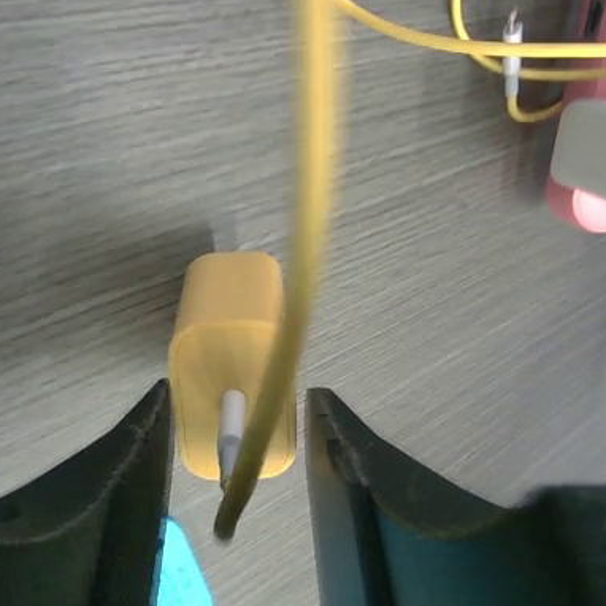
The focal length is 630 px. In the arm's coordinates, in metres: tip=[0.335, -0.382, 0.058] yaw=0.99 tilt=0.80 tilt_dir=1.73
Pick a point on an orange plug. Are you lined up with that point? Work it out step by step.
Orange plug: pixel (233, 352)
Going straight down, the gripper lands at: (158, 337)
Error right in the picture: about -0.006 m (measured parallel to the ground, though from here the point appears right of the landing spot)
Error up in the picture: about 0.014 m (measured parallel to the ground, though from here the point appears below the landing spot)
Picture right, in the arm's axes = (cos(yaw), sin(yaw)) = (cos(0.99), sin(0.99)) = (0.549, 0.836)
Picture up, in the arm's axes = (-sin(yaw), cos(yaw)) = (-0.836, 0.549)
Move = error right * picture right + error up * picture up = -0.006 * (0.549, 0.836) + 0.014 * (-0.836, 0.549) = (-0.015, 0.003) m
New position = tip + move = (0.335, -0.382) + (-0.015, 0.003) = (0.320, -0.379) m
Distance to move = sqrt((-0.015)^2 + 0.003^2) = 0.015 m
Lined up (within 0.02 m)? 0.015 < 0.02, so yes
